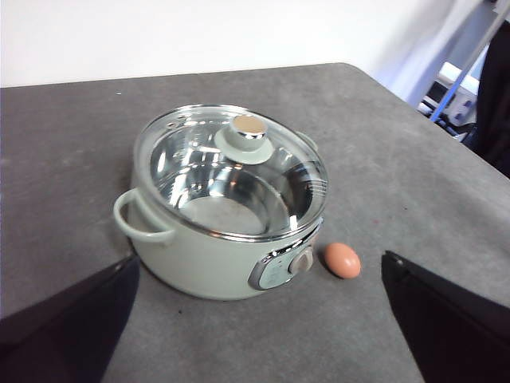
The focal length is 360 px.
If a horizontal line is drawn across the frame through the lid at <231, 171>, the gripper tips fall below it.
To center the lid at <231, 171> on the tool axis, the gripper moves 4cm left and 9cm down.
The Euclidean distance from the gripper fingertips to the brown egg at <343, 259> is 40cm.
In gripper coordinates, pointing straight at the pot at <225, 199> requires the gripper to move down.
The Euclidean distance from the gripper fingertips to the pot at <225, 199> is 44cm.
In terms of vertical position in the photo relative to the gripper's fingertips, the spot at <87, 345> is further down.
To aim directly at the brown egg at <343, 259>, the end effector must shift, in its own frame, down.
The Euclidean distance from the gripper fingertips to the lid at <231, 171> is 41cm.
